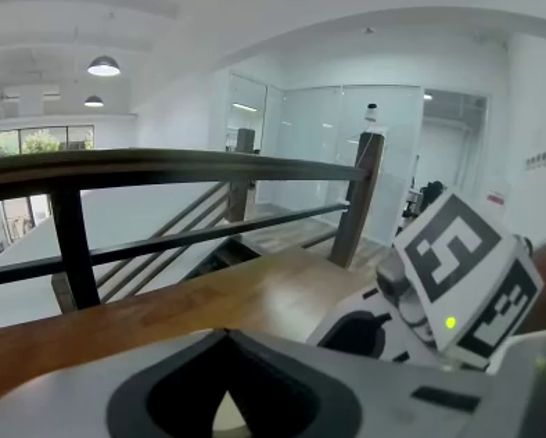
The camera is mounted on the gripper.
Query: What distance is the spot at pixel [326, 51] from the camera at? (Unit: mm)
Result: The spot at pixel [326, 51] lies at roughly 3146mm from the camera.
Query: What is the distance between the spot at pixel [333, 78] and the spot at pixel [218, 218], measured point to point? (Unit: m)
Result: Measured point to point, the spot at pixel [333, 78] and the spot at pixel [218, 218] are 3.058m apart.
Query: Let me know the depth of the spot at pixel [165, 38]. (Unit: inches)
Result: The distance between the lens and the spot at pixel [165, 38] is 113.0in.
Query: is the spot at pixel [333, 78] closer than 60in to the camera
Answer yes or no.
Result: no
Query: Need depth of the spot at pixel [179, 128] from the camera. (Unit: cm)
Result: Measured from the camera, the spot at pixel [179, 128] is 331.3cm away.
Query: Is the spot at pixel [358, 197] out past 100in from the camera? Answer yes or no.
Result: no
